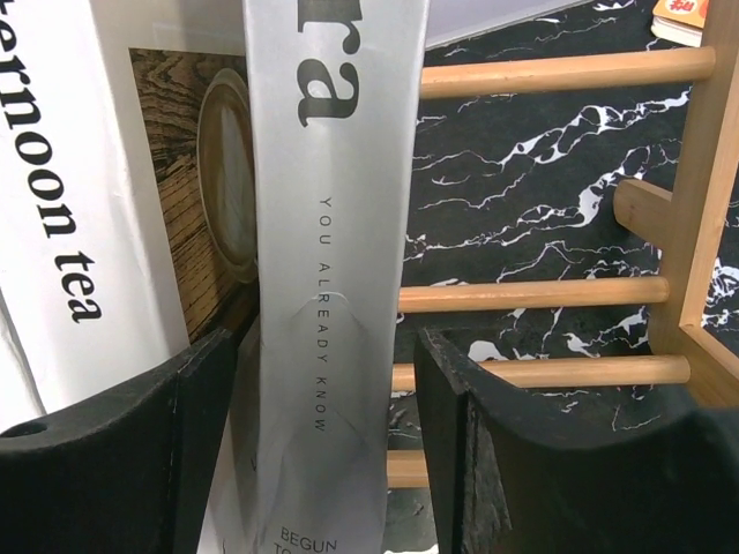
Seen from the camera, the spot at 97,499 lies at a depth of 6.6 cm.
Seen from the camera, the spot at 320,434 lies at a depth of 13.5 cm.
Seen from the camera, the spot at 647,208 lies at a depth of 30.1 cm.
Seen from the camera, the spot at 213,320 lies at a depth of 14.3 cm.
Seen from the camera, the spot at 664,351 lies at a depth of 28.4 cm.
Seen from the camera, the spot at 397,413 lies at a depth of 30.6 cm.
